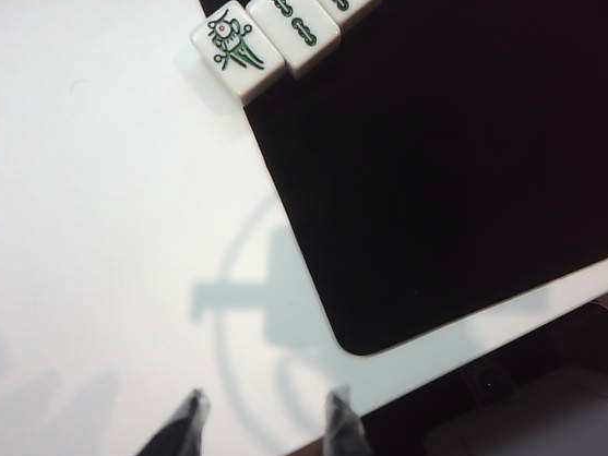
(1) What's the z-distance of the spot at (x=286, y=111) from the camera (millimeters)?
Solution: 285
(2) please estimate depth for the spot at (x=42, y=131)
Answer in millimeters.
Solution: 293
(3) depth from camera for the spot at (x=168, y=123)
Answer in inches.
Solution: 11.4
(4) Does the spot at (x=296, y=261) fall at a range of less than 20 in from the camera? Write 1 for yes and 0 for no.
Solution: 1
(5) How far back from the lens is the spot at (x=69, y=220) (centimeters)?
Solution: 29.0
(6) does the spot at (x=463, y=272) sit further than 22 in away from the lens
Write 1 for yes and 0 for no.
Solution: 0
